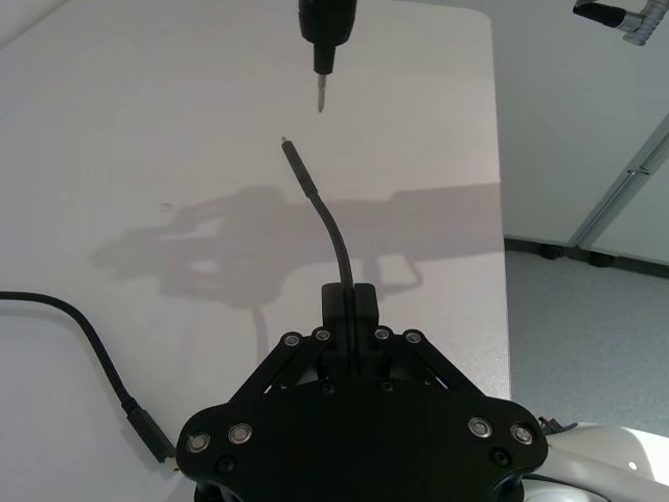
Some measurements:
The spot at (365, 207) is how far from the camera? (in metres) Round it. 0.31 m
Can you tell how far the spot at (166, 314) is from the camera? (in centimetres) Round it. 25 cm
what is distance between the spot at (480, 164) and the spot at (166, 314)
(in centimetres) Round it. 27 cm
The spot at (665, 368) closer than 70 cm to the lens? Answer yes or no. no
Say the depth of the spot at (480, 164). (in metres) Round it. 0.34 m
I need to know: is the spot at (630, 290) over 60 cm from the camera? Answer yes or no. yes
